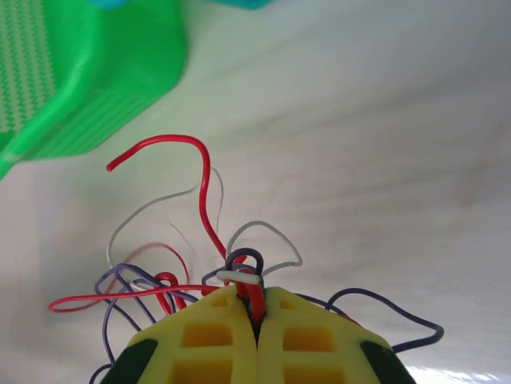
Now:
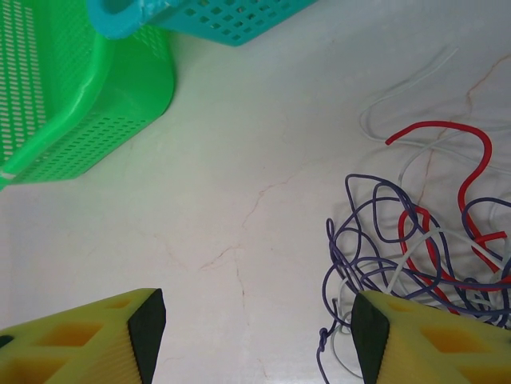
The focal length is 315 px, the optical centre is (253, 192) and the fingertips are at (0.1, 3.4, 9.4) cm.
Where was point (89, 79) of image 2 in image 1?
[84, 57]
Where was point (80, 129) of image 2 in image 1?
[83, 107]
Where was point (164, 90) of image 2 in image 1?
[172, 63]
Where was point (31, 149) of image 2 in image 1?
[33, 130]
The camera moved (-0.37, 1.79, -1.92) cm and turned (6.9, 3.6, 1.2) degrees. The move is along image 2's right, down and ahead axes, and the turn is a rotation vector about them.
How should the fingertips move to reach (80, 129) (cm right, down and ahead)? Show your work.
In image 1: (83, 107)
Lens distortion: small
With the camera's turn undone = (83, 107) rotated by (-6.9, -3.6, -1.2) degrees = (60, 148)
Disparity in x = 60 − 80 = -20 px
Pixels from centre = 60 − 253 = -193 px
Depth = (focal length × move right − pixels from centre × move ahead) ÷ disparity = (315 × (-0.37) − (-193) × (-1.92)) ÷ (-20) = (-116.55 − 370.56) ÷ (-20) = -487.11 ÷ (-20) = 24.4 cm
Right of the camera ≈ -13.6 cm
Down from the camera ≈ -4.9 cm
From the fingertips = (right, down, depth) − fingertips = (-13.6, -4.9, 24.4) − (0.1, 3.4, 9.4) = (-13.7, -8.3, 15.0) cm
Would the fingertips close on that exact spot? no
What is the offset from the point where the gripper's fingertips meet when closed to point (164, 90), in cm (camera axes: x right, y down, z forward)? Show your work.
In image 1: (172, 63)
Lens distortion: small
With the camera's turn undone = (172, 63) rotated by (-6.9, -3.6, -1.2) degrees = (152, 105)
Disparity in y = 105 − 90 = 15 px
Pixels from centre = 105 − 192 = -87 px
Depth = (focal length × move down − pixels from centre × move ahead) ÷ disparity = (315 × 1.79 − (-87) × (-1.92)) ÷ 15 = (563.85 − 167.04) ÷ 15 = 396.81 ÷ 15 = 26.5 cm
Right of the camera = (x − centre x) × depth ÷ focal length = (164 − 253) × 26.5 ÷ 315 = -7.5 cm
Down from the camera = (y − centre y) × depth ÷ focal length = (90 − 192) × 26.5 ÷ 315 = -8.6 cm
From the fingertips = (right, down, depth) − fingertips = (-7.5, -8.6, 26.5) − (0.1, 3.4, 9.4) = (-7.6, -12.0, 17.1) cm
Would the fingertips close on that exact spot? no
